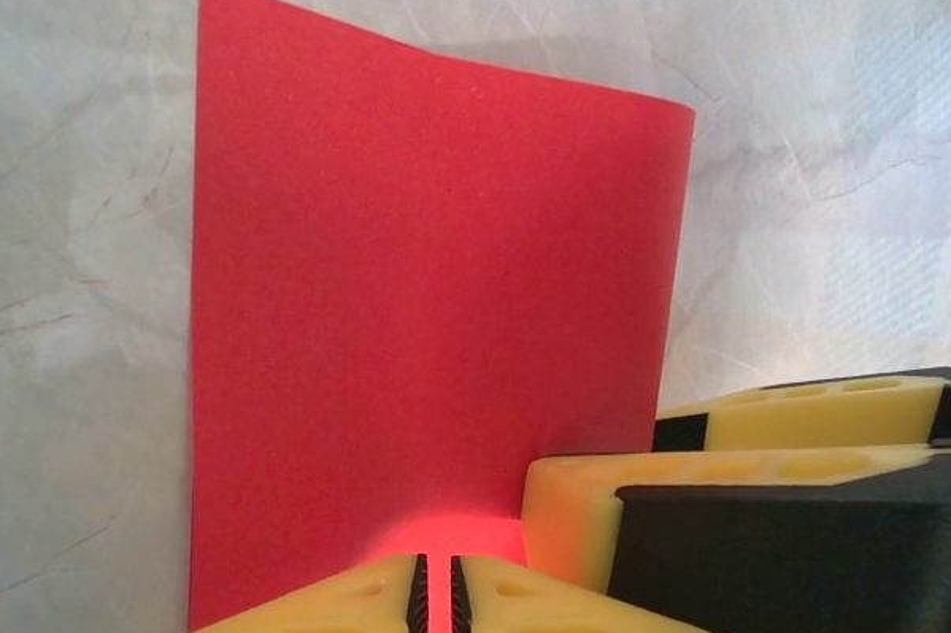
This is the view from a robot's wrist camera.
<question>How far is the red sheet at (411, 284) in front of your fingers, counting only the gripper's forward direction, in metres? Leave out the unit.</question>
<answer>0.025</answer>
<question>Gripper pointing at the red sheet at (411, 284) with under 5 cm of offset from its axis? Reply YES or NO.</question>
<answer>YES</answer>
